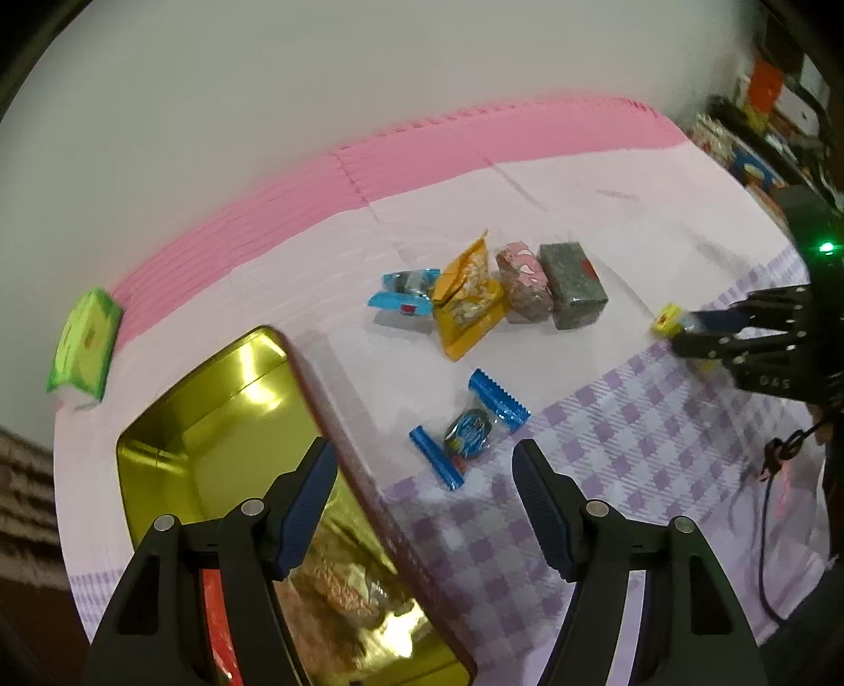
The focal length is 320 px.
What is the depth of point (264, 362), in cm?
22.6
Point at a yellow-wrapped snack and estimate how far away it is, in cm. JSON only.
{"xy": [470, 303], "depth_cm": 22.4}
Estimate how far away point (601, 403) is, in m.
0.203
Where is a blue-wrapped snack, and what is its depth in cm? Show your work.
Location: (494, 415)
Endpoints: (431, 463), (504, 390)
Apparent size = sqrt((504 - 431)^2 + (463 - 390)^2) = 103 px
Real size: about 6.5 cm
Depth = focal length * real size / apparent size = 320 * 6.5 / 103 = 20.2 cm
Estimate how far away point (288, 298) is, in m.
0.274
